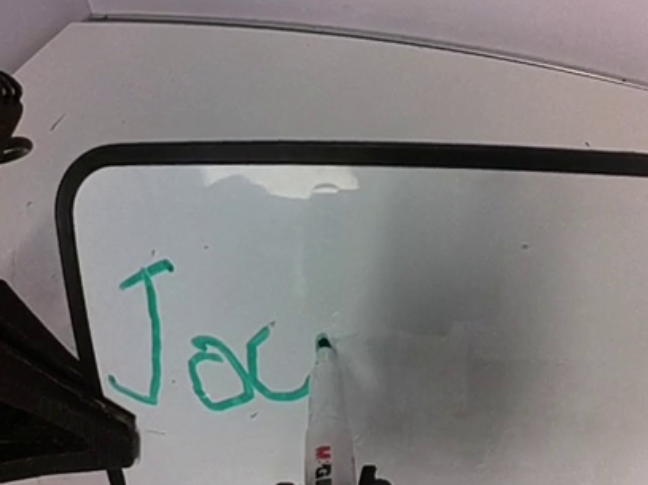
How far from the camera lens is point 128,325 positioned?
14.7cm

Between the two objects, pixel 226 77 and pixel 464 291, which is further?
pixel 226 77

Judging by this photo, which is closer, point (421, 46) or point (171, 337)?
point (171, 337)

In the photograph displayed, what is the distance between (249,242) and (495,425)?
86 millimetres

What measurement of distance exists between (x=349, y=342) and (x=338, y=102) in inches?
13.77

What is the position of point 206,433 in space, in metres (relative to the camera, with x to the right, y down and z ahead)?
(-0.036, 0.058, 0.157)

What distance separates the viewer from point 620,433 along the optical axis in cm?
14.2

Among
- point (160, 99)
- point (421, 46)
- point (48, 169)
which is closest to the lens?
point (48, 169)

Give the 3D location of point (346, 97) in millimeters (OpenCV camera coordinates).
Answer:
(19, -125, 461)

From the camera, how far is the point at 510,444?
0.147 m

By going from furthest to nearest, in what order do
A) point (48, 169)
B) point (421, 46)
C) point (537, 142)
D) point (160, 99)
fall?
point (421, 46), point (160, 99), point (48, 169), point (537, 142)

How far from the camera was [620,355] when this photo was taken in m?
0.132

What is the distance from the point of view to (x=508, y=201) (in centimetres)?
12.2

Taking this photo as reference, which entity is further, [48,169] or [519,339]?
[48,169]

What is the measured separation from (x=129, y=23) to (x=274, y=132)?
319 mm

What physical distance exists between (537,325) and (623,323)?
0.024 meters

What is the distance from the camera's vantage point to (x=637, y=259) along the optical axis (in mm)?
122

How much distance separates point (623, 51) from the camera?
0.462 metres

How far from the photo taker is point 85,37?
2.001 ft

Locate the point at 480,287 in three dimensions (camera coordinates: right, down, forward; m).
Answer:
(0.038, 0.011, 0.130)

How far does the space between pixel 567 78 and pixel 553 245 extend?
0.401 metres

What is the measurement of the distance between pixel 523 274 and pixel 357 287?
0.134 feet

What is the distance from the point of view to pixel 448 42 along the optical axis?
0.541 m
